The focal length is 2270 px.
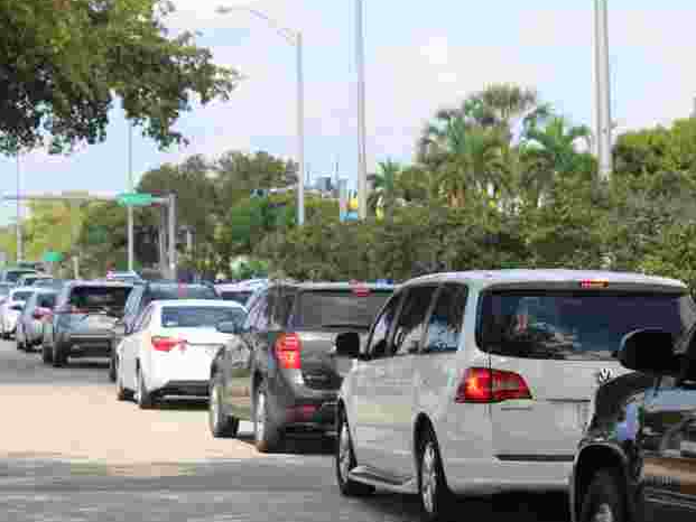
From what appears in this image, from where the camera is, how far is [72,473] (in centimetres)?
2016

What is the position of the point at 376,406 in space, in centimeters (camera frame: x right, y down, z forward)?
(21, 109, 1706)

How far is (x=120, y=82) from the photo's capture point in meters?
42.6

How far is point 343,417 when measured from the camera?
18.3 m

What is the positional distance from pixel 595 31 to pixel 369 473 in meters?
13.1

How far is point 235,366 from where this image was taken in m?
23.8

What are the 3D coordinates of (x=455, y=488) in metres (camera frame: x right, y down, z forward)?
(0.71, 1.50, 14.93)

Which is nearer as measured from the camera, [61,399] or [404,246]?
[61,399]

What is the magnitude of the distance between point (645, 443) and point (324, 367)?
11693 millimetres

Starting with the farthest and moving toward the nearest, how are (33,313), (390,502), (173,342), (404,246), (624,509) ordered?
(33,313)
(404,246)
(173,342)
(390,502)
(624,509)

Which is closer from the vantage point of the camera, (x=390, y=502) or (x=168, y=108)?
(x=390, y=502)

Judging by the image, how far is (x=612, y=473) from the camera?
10.8 meters

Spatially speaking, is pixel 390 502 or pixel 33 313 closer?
pixel 390 502

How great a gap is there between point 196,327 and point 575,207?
5293 mm

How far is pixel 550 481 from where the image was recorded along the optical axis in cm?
1457

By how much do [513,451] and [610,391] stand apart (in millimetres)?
3808

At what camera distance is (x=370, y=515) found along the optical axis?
16638 mm

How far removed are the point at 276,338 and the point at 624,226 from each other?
915 centimetres

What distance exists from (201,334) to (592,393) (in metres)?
15.3

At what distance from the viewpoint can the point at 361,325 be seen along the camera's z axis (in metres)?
21.9

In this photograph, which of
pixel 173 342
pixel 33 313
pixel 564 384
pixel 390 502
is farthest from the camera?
pixel 33 313

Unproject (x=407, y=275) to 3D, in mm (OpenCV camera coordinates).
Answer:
(1181, 279, 45172)

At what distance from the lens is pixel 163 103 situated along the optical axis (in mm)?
43812
